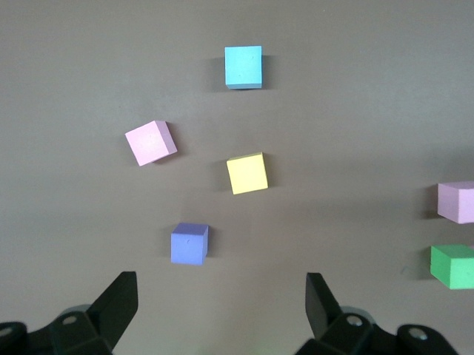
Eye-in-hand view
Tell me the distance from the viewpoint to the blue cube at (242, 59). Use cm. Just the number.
47.2

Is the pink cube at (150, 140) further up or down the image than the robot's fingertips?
up

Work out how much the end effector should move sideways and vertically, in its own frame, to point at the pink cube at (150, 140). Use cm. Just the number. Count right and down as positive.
[-14.6, -10.2]

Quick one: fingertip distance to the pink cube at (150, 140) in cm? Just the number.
39.4

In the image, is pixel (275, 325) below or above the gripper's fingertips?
below

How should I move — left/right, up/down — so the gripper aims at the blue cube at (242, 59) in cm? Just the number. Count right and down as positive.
[+1.5, -23.4]

